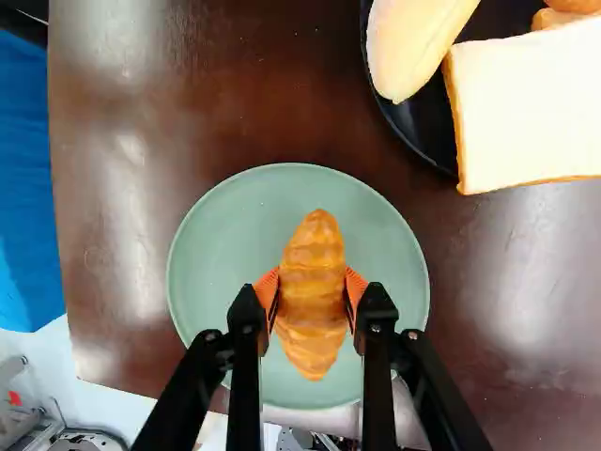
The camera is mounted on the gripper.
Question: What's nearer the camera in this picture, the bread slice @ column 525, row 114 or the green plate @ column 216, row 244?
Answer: bread slice

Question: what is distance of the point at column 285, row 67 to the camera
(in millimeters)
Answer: 198

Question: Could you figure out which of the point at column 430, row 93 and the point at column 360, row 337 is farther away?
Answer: point at column 430, row 93

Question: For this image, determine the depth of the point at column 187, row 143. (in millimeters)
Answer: 219

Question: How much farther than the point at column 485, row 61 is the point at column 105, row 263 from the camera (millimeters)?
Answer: 96

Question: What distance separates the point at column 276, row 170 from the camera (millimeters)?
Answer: 201

